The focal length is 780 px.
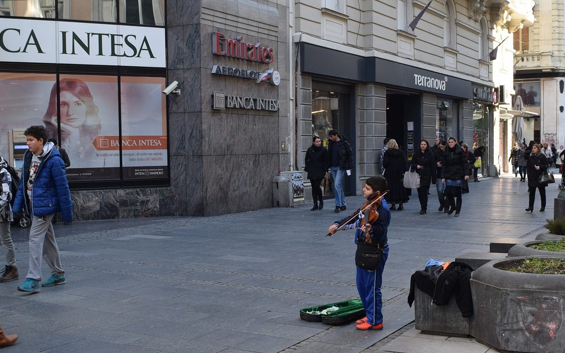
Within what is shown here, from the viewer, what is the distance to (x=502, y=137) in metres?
40.2

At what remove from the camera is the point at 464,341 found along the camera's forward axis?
6450 millimetres

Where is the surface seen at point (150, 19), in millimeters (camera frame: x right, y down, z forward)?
(-2893, -3468, 17671)

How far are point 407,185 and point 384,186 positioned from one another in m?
11.3

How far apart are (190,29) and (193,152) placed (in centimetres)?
268

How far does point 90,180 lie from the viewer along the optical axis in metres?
17.2

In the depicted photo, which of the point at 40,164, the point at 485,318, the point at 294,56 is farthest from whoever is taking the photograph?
the point at 294,56

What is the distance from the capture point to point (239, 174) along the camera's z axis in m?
18.4

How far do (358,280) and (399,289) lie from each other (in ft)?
6.65

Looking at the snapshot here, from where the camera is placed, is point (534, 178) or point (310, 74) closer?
point (534, 178)

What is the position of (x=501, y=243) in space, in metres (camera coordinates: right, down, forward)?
(2.36, 0.72, 8.26)

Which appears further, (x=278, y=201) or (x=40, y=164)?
(x=278, y=201)

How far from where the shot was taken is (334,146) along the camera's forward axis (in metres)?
19.2

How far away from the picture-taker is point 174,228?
15.3 m

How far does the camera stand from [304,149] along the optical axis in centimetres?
2118

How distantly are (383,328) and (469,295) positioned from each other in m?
1.00

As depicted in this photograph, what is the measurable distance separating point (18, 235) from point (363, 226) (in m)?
10.0

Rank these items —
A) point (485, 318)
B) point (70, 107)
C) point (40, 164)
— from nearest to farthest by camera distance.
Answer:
point (485, 318)
point (40, 164)
point (70, 107)

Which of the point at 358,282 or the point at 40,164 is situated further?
the point at 40,164

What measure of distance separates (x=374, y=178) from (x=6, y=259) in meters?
5.44

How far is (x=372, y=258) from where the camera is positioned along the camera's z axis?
6735mm

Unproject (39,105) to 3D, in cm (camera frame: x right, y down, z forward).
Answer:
(-500, -147, 1674)

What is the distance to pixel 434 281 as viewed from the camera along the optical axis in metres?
6.63
